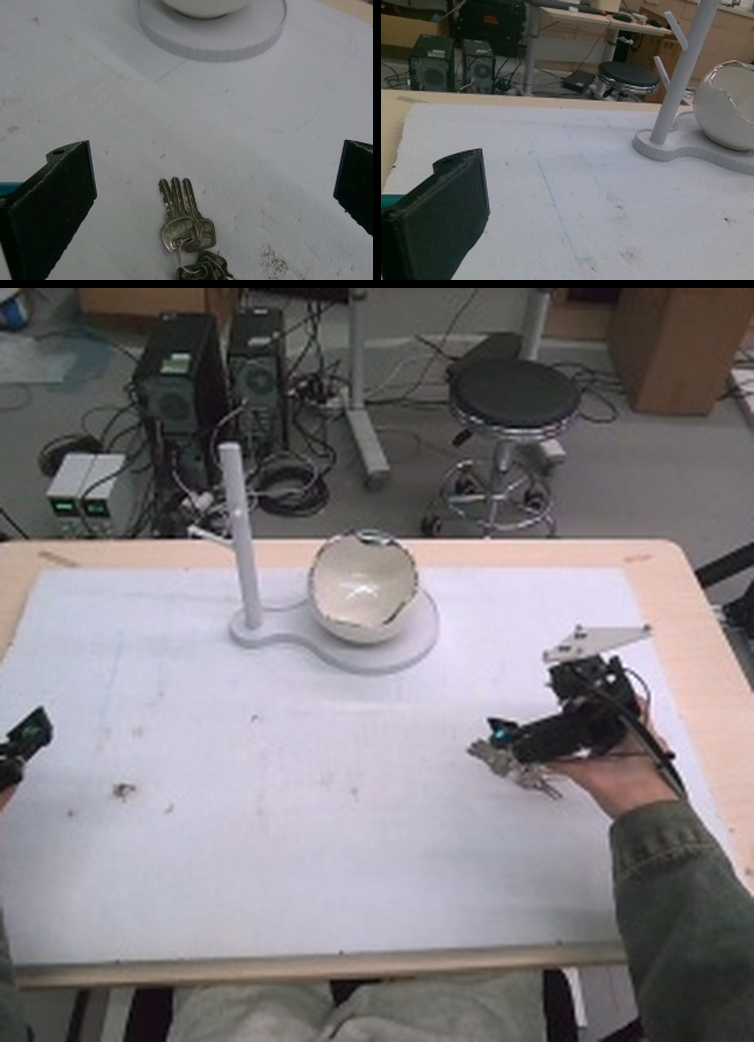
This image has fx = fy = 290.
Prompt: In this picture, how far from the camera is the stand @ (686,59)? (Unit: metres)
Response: approx. 0.321 m

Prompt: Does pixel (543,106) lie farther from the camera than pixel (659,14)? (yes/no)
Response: no

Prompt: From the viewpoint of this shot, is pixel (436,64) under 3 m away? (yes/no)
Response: yes

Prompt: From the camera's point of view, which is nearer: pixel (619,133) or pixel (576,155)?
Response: pixel (576,155)

